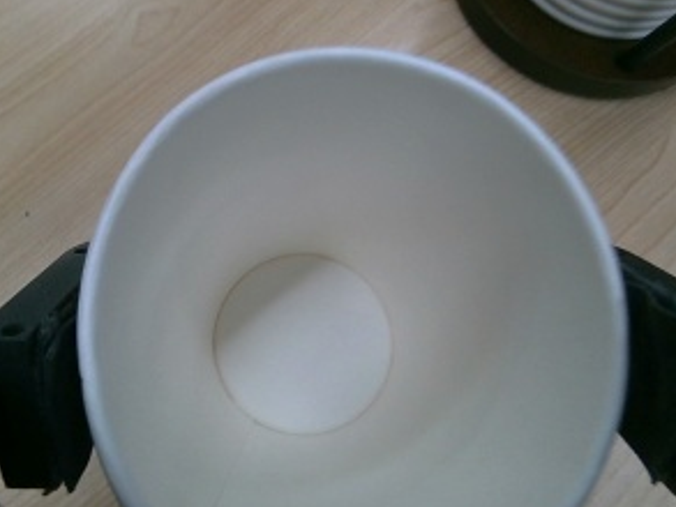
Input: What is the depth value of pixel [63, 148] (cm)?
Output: 15.6 cm.
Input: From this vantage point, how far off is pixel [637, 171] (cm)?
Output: It's roughly 18.4 cm from the lens.
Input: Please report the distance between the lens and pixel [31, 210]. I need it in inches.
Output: Pixel [31, 210] sits about 5.9 in away.
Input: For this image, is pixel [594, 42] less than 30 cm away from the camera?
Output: yes
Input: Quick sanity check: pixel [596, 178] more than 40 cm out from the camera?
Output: no
